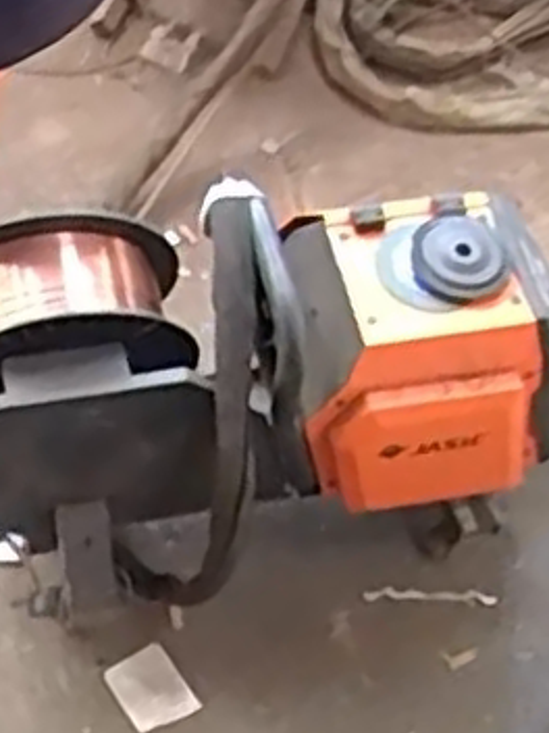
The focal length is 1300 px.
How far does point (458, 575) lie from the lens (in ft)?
4.71

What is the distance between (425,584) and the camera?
1.44 metres

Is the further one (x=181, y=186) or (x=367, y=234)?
(x=181, y=186)

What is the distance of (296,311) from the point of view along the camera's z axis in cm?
116.1

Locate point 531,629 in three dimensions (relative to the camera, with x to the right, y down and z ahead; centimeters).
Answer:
(27.9, 28.7, 142.3)

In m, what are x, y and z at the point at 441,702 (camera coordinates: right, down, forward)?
(0.177, 0.355, 1.366)

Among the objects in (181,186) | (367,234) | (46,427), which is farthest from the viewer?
(181,186)

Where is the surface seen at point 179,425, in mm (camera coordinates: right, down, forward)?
(-88, 55, 1208)

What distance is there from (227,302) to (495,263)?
0.27 m

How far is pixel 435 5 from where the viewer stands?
1.90 metres

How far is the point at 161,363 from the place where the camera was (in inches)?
45.51

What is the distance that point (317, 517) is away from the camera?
1.45 m

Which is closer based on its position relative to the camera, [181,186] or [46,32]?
[46,32]

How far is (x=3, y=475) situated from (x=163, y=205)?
69.4cm

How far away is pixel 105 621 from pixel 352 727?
28.3cm

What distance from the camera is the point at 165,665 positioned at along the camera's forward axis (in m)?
1.35

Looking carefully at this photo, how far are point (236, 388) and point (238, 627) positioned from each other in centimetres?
34.6

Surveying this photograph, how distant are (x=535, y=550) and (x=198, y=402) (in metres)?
0.51

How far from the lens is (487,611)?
1.43 meters

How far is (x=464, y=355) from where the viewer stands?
1.21m

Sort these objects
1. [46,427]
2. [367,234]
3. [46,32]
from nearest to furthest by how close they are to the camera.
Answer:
1. [46,32]
2. [46,427]
3. [367,234]

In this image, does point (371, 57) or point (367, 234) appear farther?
point (371, 57)

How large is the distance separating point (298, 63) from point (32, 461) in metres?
0.93
